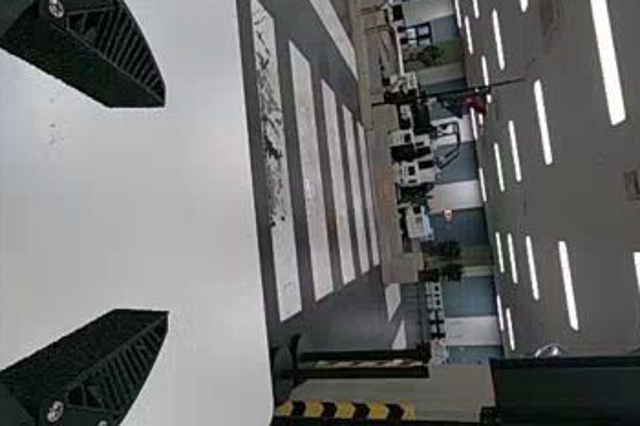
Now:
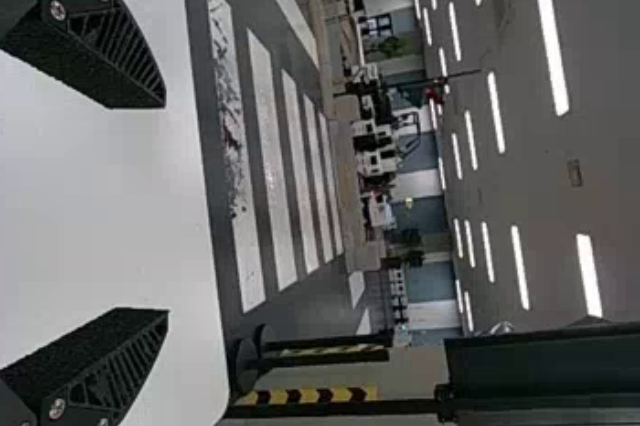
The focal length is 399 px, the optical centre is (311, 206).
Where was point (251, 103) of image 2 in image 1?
[291, 113]
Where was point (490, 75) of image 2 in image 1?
[537, 83]
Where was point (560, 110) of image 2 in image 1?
[615, 119]
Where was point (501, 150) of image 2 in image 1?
[548, 161]
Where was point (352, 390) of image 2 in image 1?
[389, 406]
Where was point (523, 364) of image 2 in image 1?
[579, 391]
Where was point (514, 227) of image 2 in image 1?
[562, 243]
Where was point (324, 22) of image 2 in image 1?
[363, 32]
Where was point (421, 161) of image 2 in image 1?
[460, 172]
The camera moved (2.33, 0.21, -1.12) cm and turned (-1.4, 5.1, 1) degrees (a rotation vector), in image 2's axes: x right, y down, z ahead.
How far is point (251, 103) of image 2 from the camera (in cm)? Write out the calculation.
Same point in image 1: (291, 113)
Lens distortion: small
Without the rotation = (291, 113) rotated by (1.4, -5.1, -1) degrees = (253, 102)
Disparity in x = 253 − 251 = 2 px, too small to triangulate
Depth ≈ 323.2 cm
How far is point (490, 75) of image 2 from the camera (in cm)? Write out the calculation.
Same point in image 1: (537, 83)
Lens distortion: small
Without the rotation = (537, 83) rotated by (1.4, -5.1, -1) degrees = (492, 74)
Disparity in x = 492 − 490 = 2 px, too small to triangulate
Depth ≈ 617.5 cm
